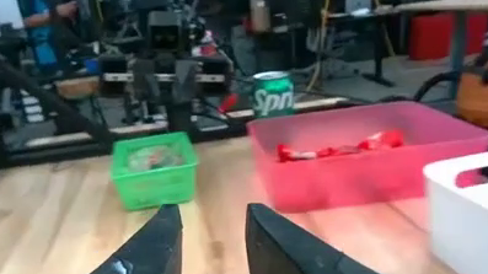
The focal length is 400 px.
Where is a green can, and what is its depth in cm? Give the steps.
Location: (273, 90)
Endpoints: (271, 71), (275, 115)
Apparent size = sqrt((275 - 271)^2 + (115 - 71)^2) = 44 px
True size: about 7.0 cm
Depth = focal length * true size / apparent size = 400 * 7.0 / 44 = 63.6 cm
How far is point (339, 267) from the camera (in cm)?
7.0
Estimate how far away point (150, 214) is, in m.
0.514
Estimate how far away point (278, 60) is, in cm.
410.6
